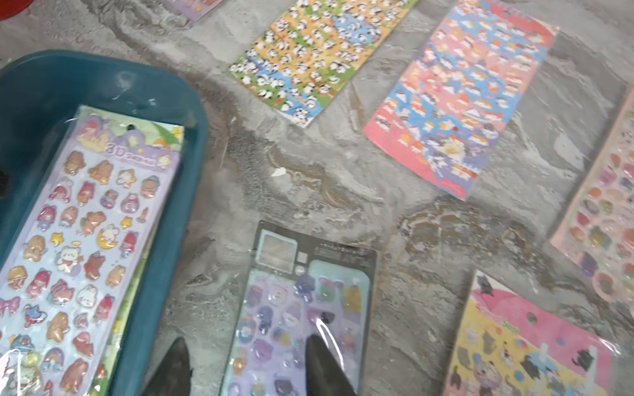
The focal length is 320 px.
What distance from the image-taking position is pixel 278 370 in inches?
8.95

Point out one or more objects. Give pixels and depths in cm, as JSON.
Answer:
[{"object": "dark-edged sheet", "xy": [306, 277], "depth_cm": 25.2}]

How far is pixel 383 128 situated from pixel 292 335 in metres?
0.181

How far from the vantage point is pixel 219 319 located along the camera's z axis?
0.757 feet

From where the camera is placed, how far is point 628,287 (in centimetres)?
30.0

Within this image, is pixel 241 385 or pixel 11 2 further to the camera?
pixel 11 2

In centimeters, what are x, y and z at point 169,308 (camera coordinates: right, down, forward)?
(-11.0, 7.6, 22.5)

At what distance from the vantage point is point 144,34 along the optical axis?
0.290m

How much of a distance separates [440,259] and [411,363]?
76mm

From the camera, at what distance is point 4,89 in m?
0.182

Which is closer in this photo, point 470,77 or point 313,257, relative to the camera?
point 313,257

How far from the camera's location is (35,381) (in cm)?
18.2

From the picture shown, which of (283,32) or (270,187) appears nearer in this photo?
(270,187)

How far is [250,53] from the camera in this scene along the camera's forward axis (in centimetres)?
30.3

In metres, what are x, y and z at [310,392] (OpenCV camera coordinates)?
(-0.003, 0.049, 0.092)

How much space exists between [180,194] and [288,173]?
0.303 ft

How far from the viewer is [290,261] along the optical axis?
254mm

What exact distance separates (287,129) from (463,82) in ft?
0.586
